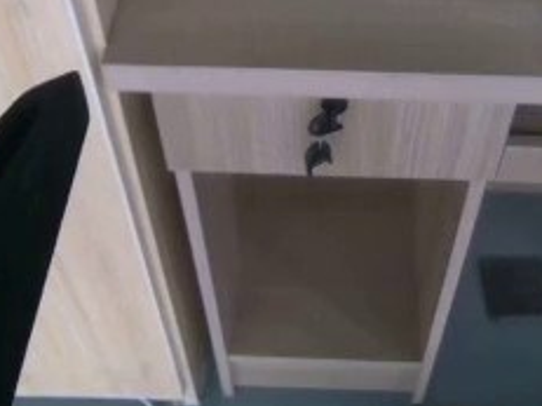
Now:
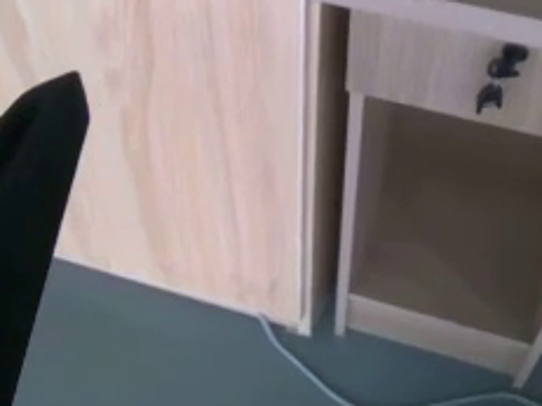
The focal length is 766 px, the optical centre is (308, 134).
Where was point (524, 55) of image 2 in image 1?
[343, 106]
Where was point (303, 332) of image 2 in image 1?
[190, 402]
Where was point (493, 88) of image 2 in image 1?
[319, 145]
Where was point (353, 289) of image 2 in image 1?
[231, 352]
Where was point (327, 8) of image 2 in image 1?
[125, 96]
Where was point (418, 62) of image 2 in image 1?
[237, 130]
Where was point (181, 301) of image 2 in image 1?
[53, 402]
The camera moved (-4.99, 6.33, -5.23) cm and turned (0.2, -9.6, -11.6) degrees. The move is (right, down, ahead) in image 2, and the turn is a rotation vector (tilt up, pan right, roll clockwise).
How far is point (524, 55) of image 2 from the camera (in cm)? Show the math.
Match in image 1: (343, 106)
Lens distortion: small
Corrected for the turn = (343, 106) rotated by (-0.2, 9.6, 11.6) degrees = (478, 129)
Shift in y = 129 - 55 = 74 px
Pixels from centre = 129 - 134 = -5 px
Depth = (focal length * move down - pixels from centre * move ahead) / shift = (766 * 6.33 - (-5) * (-5.23)) / 74 = (4848.78 - 26.15) / 74 = 4822.63 / 74 = 65.2 cm
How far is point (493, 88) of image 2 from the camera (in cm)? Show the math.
Match in image 1: (319, 145)
Lens distortion: small
Corrected for the turn = (319, 145) rotated by (-0.2, 9.6, 11.6) degrees = (445, 163)
Shift in y = 163 - 88 = 75 px
Pixels from centre = 163 - 134 = 29 px
Depth = (focal length * move down - pixels from centre * move ahead) / shift = (766 * 6.33 - 29 * (-5.23)) / 75 = (4848.78 - (-151.67)) / 75 = 5000.45 / 75 = 66.7 cm
